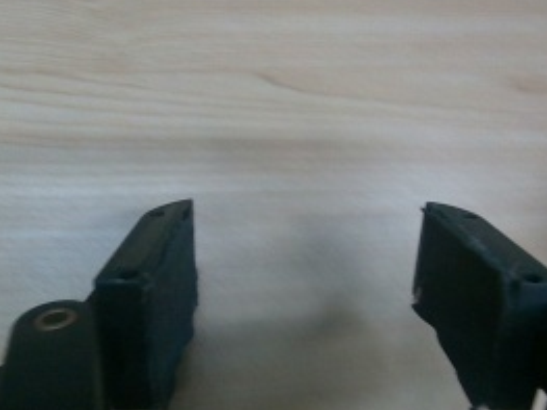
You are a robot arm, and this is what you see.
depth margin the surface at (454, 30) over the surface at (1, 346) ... 7 cm
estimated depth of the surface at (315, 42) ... 15 cm
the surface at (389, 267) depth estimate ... 12 cm
